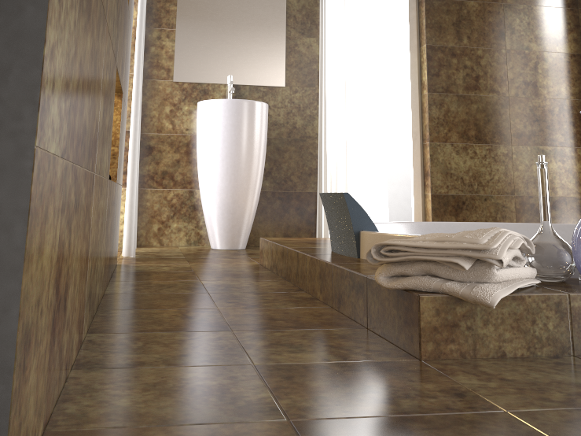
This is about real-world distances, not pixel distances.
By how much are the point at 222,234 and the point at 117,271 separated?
1.33 metres

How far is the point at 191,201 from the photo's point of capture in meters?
4.54

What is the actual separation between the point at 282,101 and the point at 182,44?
0.79m

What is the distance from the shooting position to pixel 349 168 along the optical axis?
4701 millimetres

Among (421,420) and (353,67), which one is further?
(353,67)

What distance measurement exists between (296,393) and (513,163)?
4176 millimetres

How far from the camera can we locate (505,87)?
16.3 feet

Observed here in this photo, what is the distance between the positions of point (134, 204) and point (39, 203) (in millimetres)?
2691

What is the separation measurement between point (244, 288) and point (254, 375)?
1197 millimetres

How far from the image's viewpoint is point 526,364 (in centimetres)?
144

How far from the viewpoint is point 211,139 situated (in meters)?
4.17

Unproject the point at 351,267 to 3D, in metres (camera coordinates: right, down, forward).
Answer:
(0.17, 0.13, 2.01)

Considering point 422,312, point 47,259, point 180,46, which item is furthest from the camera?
point 180,46

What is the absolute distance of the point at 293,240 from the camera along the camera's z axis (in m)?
3.22

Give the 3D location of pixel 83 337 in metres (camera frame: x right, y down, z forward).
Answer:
(-0.45, 0.25, 1.58)

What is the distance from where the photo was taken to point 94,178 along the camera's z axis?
61.0 inches

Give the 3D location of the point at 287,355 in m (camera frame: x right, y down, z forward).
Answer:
(-0.01, 0.27, 1.48)

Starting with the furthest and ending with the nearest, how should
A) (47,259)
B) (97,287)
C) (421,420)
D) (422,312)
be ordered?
(97,287) > (422,312) > (421,420) > (47,259)

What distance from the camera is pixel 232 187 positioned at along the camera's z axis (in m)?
4.18

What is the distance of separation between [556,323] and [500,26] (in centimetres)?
394

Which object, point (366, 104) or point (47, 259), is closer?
point (47, 259)

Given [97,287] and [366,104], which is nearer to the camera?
[97,287]

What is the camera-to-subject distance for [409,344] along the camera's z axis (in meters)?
1.52
